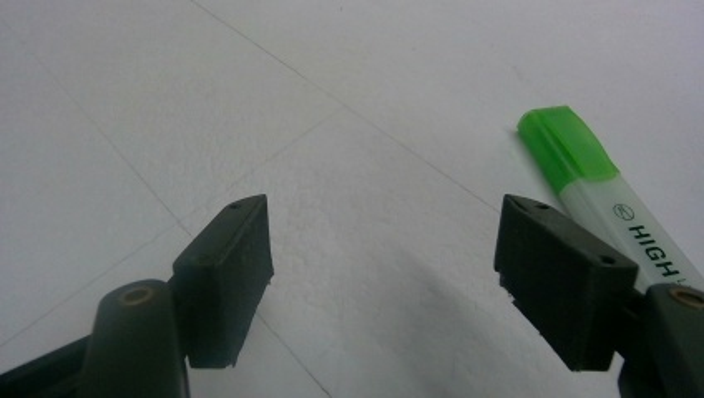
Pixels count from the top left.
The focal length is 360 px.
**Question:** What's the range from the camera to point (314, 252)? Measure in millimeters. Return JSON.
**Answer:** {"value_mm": 137}

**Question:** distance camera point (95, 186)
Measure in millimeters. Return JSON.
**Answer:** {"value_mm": 153}

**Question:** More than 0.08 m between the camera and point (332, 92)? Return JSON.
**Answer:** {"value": true}

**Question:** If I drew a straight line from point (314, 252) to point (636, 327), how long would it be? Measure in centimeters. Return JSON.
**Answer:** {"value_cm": 9.7}

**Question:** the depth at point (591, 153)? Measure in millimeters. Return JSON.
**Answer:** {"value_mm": 144}

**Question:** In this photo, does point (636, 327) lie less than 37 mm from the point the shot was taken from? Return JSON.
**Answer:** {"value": false}

